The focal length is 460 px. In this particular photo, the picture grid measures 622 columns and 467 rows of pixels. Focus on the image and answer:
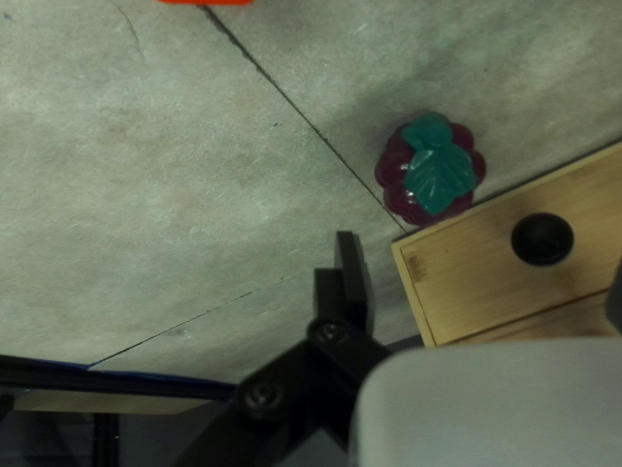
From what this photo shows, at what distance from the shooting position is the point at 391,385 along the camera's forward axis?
0.249ft

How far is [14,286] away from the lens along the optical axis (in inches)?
10.37

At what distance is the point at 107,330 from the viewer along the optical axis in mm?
351

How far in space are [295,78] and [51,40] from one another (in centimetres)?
8.5

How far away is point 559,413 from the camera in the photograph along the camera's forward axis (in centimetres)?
7.0

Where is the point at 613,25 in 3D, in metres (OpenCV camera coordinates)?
(0.126, -0.087, 0.200)

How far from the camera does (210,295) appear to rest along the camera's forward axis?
339mm

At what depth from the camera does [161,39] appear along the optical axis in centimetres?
15.2

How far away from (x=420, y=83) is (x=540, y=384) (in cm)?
15.4

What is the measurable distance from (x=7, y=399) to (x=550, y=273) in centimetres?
45.9

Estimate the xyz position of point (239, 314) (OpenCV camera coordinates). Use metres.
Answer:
(-0.061, 0.068, 0.385)

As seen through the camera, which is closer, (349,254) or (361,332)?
(361,332)

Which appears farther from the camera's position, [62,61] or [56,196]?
[56,196]

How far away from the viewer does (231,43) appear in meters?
0.158

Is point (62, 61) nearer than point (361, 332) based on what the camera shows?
No

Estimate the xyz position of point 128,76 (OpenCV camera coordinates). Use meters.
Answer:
(-0.065, -0.056, 0.161)

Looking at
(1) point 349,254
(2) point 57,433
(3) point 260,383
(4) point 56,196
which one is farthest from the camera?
(2) point 57,433

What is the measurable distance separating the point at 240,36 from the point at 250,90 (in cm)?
2.3

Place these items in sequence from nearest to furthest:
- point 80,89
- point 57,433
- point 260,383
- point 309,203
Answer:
point 260,383, point 80,89, point 309,203, point 57,433

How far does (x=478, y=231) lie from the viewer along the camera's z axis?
11.71 inches

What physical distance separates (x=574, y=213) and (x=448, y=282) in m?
0.081

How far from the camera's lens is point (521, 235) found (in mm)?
261

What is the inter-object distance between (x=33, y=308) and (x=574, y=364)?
31.1 centimetres
